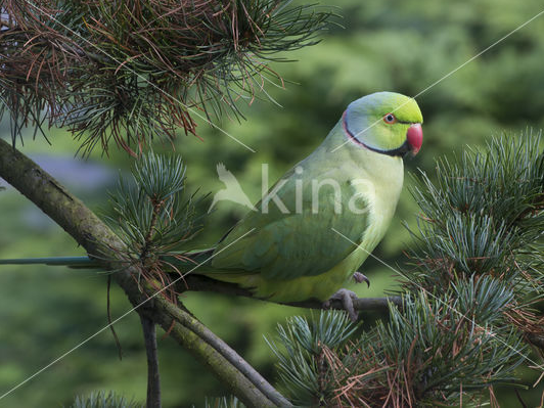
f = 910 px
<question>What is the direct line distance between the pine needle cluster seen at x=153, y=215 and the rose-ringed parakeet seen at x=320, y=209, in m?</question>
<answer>0.181 m</answer>
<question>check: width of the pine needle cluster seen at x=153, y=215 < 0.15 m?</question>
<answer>yes</answer>
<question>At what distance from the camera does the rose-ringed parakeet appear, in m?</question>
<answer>0.777 m</answer>
